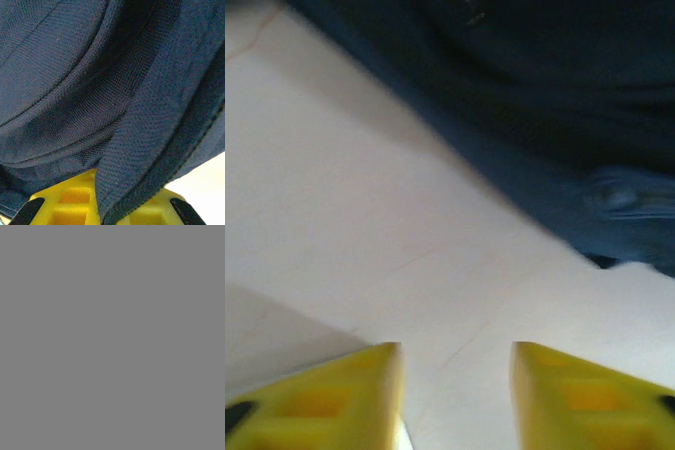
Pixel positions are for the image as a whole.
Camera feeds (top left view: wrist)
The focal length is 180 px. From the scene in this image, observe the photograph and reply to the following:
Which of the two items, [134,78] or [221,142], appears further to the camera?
[221,142]

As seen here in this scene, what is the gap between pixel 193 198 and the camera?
0.144 metres

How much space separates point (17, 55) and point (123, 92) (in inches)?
2.20

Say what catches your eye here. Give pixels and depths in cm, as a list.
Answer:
- backpack [49, 84]: 8.1 cm

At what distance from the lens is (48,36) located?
78mm

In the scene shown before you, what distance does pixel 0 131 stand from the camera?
0.346 feet

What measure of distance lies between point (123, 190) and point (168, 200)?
0.053ft

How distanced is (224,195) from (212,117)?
108mm

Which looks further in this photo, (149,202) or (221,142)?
(221,142)

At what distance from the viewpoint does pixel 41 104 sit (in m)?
0.088

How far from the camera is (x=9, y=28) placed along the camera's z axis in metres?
0.088

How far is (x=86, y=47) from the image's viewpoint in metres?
0.073

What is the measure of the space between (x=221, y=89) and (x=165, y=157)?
0.083 feet

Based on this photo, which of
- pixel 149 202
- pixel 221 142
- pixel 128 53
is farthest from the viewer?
pixel 221 142

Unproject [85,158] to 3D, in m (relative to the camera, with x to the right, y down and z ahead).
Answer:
(-0.016, 0.027, 0.108)

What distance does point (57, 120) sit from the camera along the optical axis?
10.3 cm

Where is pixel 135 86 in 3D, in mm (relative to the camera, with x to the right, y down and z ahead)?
(10, -12, 84)

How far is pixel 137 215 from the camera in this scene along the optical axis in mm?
60
